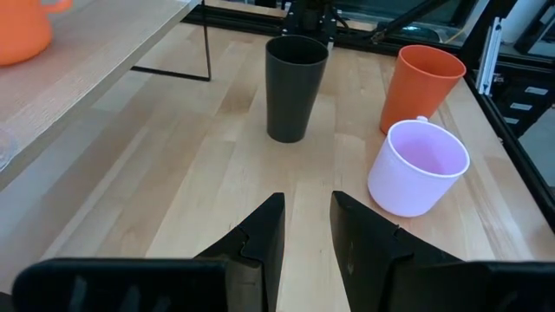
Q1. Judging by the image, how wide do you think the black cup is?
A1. 0.065m

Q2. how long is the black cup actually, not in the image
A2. 0.144m

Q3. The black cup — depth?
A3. 0.373m

